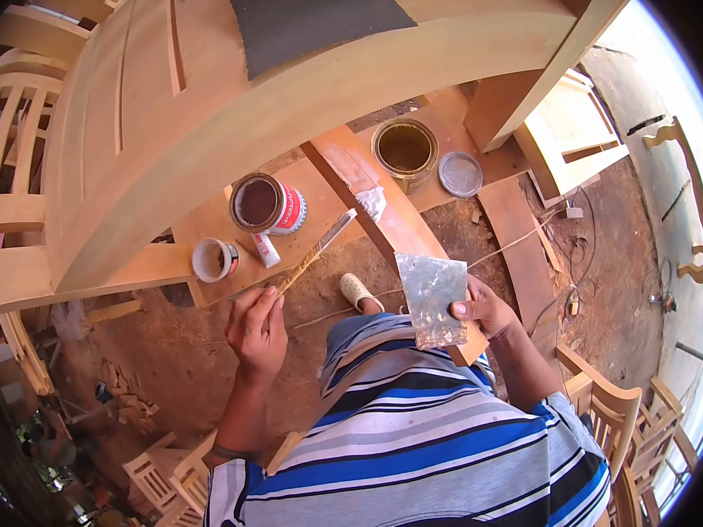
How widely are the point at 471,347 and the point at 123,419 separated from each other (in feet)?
11.02

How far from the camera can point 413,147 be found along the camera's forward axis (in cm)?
51.7

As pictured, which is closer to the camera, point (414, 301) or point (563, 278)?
point (414, 301)

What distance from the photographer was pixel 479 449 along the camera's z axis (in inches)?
6.32

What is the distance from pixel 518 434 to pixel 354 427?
0.508 ft

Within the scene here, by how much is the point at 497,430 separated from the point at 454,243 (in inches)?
44.13

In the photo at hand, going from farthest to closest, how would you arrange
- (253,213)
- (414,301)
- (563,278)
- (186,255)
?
(563,278), (186,255), (253,213), (414,301)

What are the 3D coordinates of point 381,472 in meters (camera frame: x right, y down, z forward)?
(0.027, 0.162, 0.163)

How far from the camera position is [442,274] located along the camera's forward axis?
0.961ft

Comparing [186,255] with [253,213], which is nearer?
[253,213]

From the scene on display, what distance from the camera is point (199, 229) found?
1.935 feet

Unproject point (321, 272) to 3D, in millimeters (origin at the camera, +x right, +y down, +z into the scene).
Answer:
(-145, 45, 1322)

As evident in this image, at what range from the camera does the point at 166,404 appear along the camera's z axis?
5.397 ft

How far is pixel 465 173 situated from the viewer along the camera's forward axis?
0.49 m

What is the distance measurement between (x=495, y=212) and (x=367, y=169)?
1053 mm

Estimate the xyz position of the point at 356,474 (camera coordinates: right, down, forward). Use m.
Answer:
(0.008, 0.167, 0.167)

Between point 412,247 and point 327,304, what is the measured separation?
1.07m

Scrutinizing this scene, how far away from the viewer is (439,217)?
3.930 feet

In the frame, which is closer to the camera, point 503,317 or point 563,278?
point 503,317

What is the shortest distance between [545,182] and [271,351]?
0.51 metres

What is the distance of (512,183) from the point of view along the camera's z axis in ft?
3.61

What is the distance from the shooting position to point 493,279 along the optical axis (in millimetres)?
1208

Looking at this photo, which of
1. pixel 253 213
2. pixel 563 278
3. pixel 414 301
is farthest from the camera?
pixel 563 278
